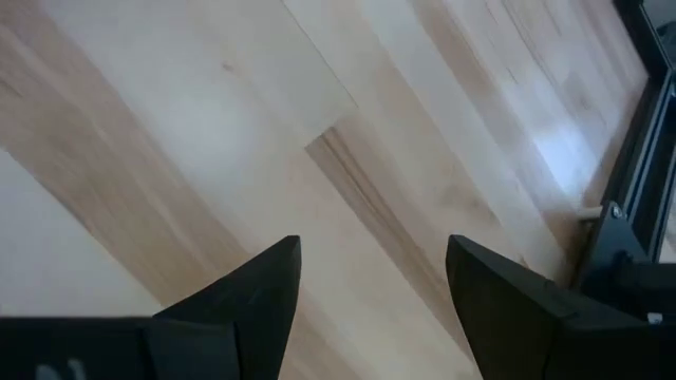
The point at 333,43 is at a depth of 18.5 cm.
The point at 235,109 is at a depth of 14.9 cm.
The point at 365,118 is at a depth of 18.8 cm.
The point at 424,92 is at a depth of 21.8 cm.
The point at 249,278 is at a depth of 7.5 cm.
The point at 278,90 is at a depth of 16.2 cm.
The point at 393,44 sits 21.1 cm from the camera.
